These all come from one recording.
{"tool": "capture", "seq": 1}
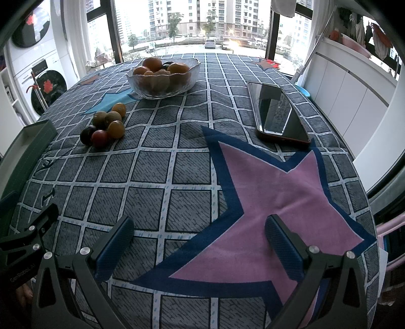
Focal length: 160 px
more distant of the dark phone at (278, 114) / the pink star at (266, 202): The dark phone.
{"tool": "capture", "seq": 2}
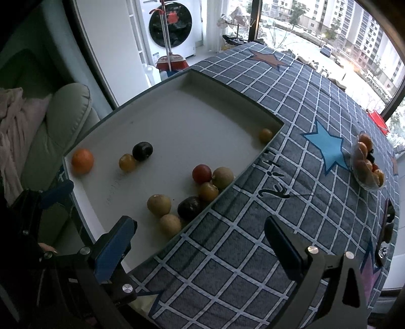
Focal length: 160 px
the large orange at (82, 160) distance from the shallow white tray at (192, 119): 18.3 centimetres.
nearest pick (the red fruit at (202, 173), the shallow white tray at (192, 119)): The red fruit.
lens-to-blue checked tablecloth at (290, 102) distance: 26.3 centimetres.
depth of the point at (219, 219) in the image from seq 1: 11.4 centimetres.
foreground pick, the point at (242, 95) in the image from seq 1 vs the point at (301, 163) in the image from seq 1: The point at (301, 163) in the image from seq 1.
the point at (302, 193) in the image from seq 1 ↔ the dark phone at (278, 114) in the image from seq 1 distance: 12.4 centimetres.
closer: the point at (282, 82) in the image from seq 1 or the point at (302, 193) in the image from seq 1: The point at (302, 193) in the image from seq 1.
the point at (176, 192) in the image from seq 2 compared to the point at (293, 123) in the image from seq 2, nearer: The point at (176, 192) in the image from seq 2.
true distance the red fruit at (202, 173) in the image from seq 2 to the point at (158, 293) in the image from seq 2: 15.4 centimetres.
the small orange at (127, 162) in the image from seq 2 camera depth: 18.3 centimetres.
